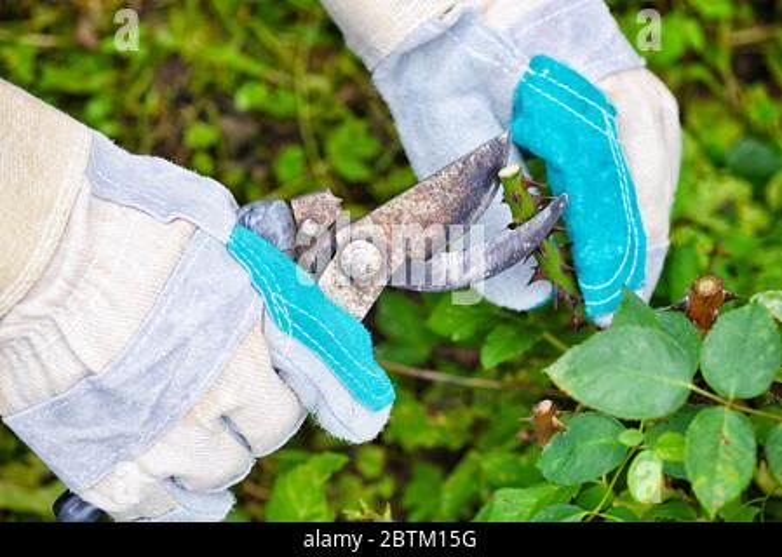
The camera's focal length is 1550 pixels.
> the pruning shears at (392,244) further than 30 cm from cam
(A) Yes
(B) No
A
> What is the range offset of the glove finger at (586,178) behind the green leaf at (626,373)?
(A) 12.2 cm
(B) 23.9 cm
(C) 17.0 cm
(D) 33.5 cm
A
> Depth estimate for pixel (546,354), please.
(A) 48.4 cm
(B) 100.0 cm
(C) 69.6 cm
C
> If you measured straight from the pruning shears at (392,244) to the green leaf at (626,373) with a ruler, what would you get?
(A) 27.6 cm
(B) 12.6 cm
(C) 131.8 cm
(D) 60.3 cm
B
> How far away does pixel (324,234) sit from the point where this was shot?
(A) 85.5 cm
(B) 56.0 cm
B
